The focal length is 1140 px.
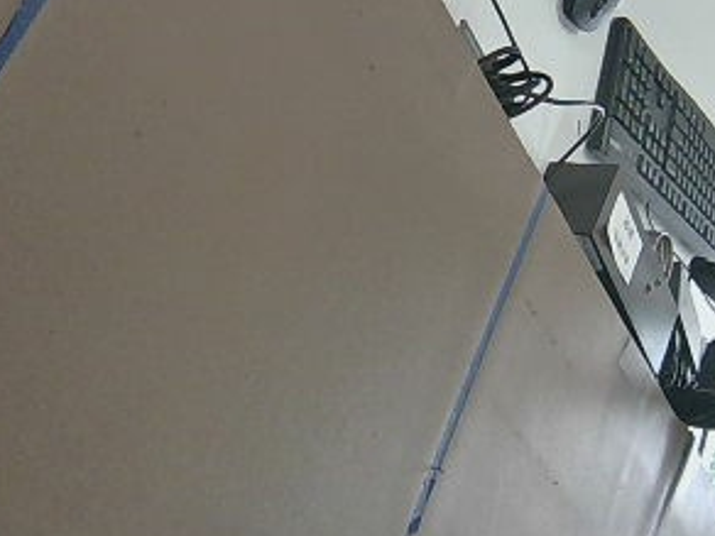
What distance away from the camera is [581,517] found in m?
0.917

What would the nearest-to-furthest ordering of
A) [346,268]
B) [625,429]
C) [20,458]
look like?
[20,458] → [346,268] → [625,429]

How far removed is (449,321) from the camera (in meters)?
0.721

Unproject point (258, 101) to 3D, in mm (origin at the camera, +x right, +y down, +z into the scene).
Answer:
(-48, -81, 557)

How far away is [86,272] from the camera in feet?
1.571

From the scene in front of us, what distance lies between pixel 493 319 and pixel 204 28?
1.077 ft

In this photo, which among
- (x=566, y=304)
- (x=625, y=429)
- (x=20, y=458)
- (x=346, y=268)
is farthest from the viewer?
(x=625, y=429)

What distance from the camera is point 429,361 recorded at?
706 mm

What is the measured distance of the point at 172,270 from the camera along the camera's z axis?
52.0 centimetres

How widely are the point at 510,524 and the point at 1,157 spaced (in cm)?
50.2

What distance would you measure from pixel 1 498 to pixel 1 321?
0.070 m

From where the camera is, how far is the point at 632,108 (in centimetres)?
114.3

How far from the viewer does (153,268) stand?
20.08 inches

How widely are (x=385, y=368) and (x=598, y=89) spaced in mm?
542

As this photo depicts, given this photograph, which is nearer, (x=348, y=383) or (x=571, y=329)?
(x=348, y=383)

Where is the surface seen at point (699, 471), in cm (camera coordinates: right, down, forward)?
(34.9, 20.8, 115.1)

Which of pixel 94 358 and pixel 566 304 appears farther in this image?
pixel 566 304

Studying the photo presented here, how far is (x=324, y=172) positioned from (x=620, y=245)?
48.9 cm

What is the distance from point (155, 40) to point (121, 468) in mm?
188

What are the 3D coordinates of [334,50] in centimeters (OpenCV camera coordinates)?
(-1.2, -11.5, 60.2)

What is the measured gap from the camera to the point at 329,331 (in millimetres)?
619

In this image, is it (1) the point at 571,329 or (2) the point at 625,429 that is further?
(2) the point at 625,429

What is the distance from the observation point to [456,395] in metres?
0.738
